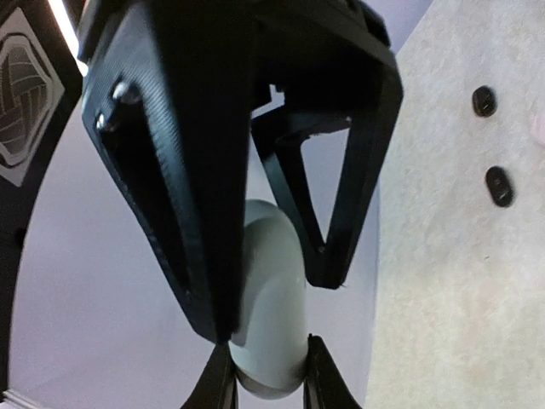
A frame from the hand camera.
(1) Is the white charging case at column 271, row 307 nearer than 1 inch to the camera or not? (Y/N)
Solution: N
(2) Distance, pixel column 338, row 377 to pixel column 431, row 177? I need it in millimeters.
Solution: Just about 575 millimeters.
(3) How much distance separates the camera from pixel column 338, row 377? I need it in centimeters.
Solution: I'd estimate 6.7 centimeters.
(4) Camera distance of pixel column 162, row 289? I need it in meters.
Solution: Depth: 0.623 meters.
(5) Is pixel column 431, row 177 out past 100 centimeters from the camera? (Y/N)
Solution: N
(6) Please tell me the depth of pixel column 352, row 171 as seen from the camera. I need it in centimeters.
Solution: It's about 9.1 centimeters away.
